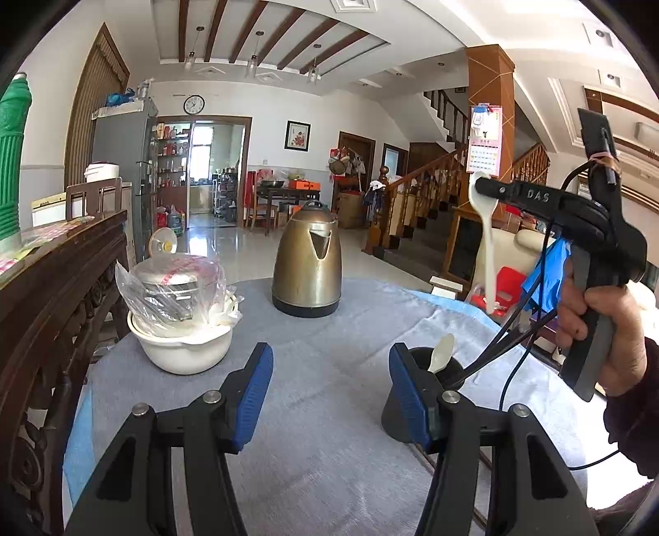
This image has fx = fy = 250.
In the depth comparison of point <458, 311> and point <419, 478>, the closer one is point <419, 478>.
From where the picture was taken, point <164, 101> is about 2.60m away.
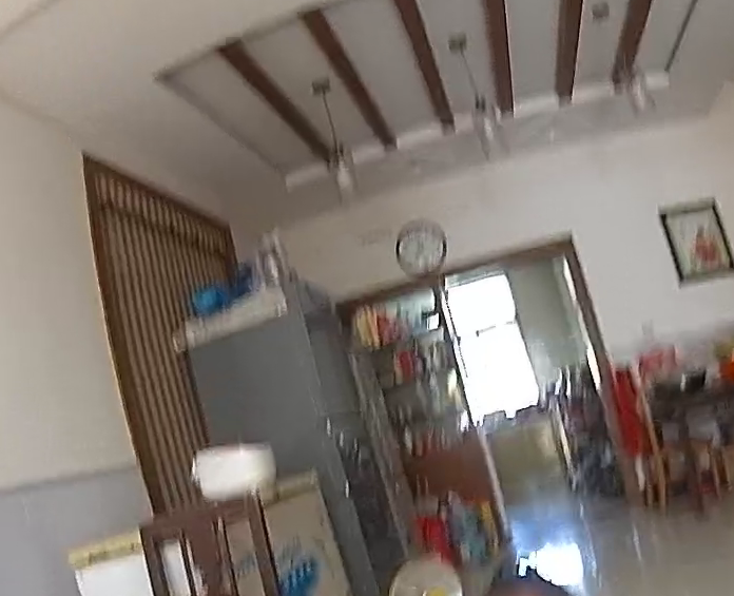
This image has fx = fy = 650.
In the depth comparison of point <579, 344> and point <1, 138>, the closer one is point <1, 138>.
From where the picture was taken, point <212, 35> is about 2.47m away.
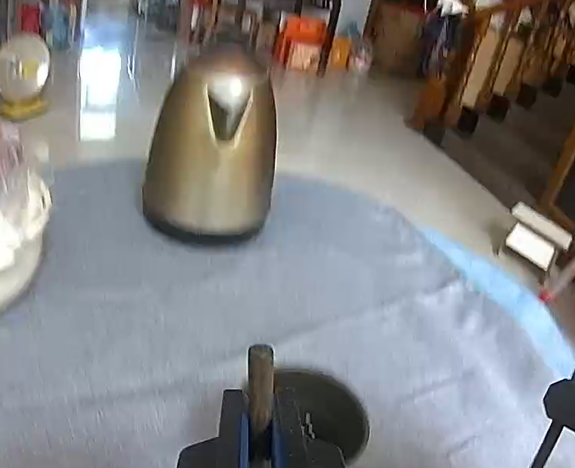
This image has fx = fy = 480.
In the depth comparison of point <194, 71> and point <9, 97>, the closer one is point <194, 71>.
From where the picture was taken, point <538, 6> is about 2.74m away.
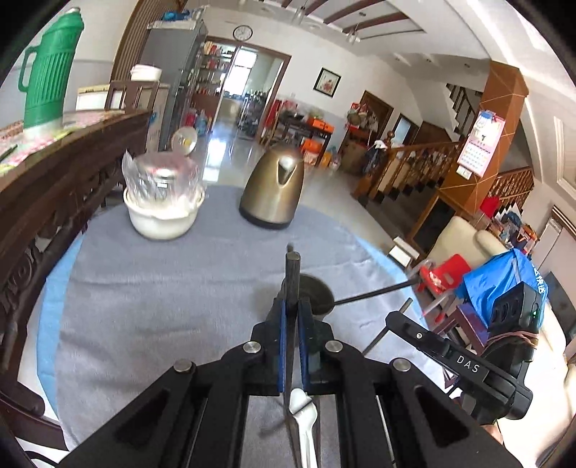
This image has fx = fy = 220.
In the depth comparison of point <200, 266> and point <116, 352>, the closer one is point <116, 352>.
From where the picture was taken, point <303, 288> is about 0.32m away.
